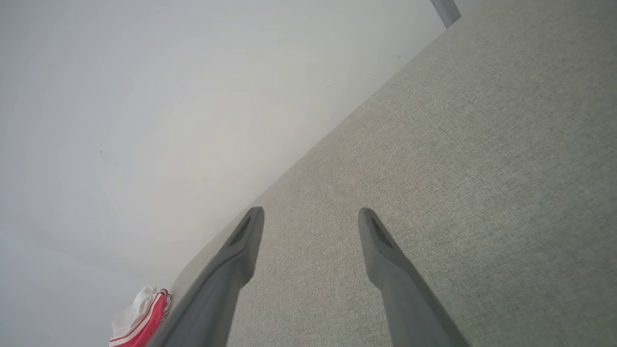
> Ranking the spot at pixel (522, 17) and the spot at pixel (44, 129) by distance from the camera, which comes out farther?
the spot at pixel (44, 129)
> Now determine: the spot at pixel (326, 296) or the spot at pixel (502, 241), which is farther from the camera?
the spot at pixel (326, 296)
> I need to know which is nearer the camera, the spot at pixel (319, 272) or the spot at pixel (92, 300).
the spot at pixel (319, 272)
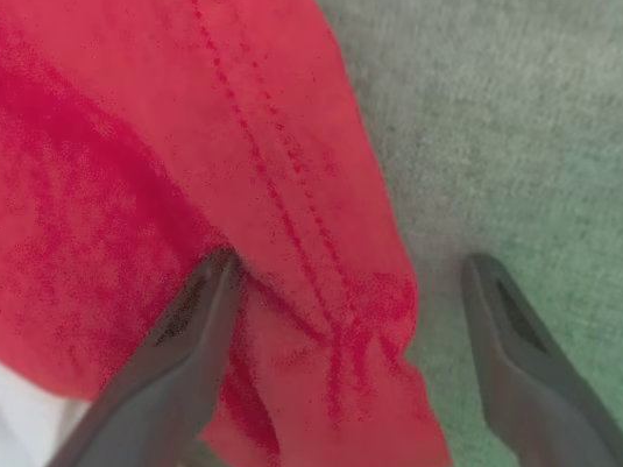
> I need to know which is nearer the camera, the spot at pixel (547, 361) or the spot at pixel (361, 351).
the spot at pixel (547, 361)
